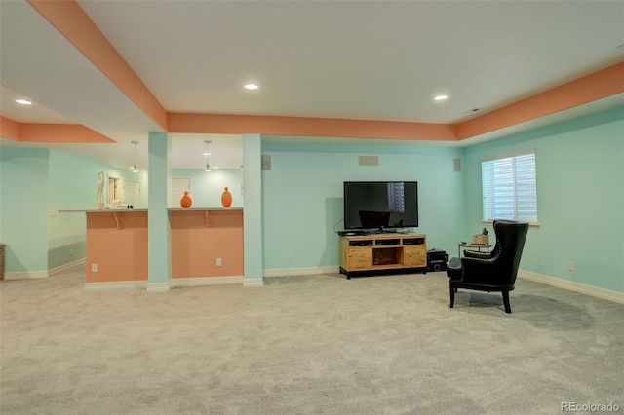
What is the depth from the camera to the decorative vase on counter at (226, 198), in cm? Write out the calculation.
Edge pixels: (226, 187), (226, 207)
Physical size across the line of sight: about 33.1 cm
Size in the image = 207 - 187 = 20 px
Focal length: about 310 px
Depth = focal length * physical size / size in the image = 310 * 33.1 / 20 = 513.0 cm
